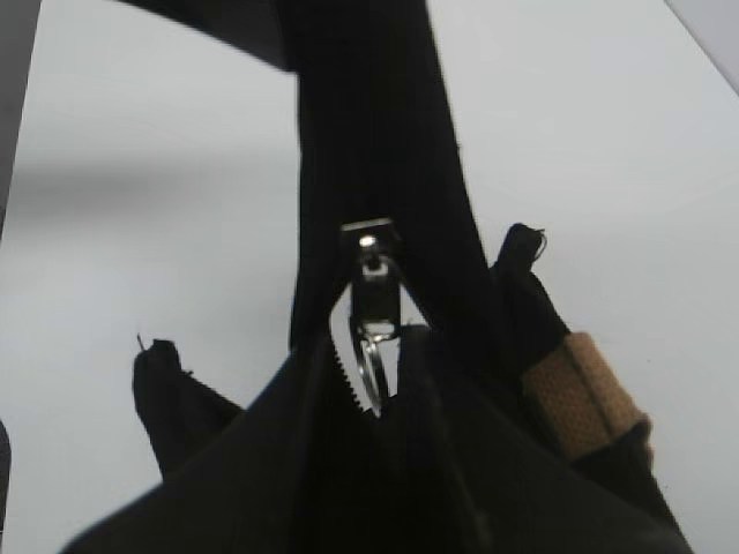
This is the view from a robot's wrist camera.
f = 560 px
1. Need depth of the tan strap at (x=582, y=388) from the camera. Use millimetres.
169mm
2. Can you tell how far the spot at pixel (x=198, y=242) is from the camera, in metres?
0.367m
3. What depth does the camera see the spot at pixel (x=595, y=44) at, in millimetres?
490mm
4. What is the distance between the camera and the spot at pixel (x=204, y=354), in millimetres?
325mm
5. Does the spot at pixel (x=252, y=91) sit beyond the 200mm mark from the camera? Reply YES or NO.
YES
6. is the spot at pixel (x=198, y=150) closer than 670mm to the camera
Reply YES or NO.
YES
